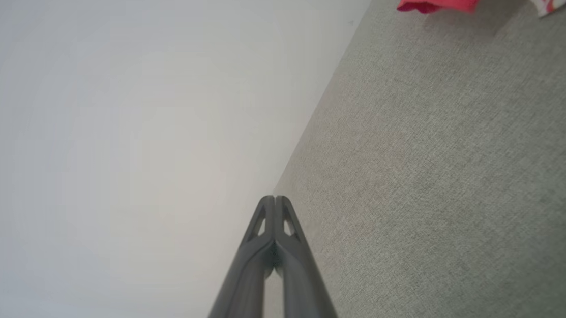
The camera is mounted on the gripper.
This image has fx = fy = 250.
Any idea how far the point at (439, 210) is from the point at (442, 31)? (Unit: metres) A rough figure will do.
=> Roughly 0.14 metres in a straight line.
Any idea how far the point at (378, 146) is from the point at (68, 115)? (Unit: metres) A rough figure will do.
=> Roughly 0.56 metres in a straight line.
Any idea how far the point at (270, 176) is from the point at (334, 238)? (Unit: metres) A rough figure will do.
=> Roughly 0.42 metres in a straight line.
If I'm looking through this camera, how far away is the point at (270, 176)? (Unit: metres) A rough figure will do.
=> I'd say 0.65 metres.
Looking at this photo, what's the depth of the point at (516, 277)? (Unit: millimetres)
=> The point at (516, 277) sits about 117 millimetres away.
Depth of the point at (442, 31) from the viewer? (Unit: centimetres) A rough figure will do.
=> Close to 20 centimetres.
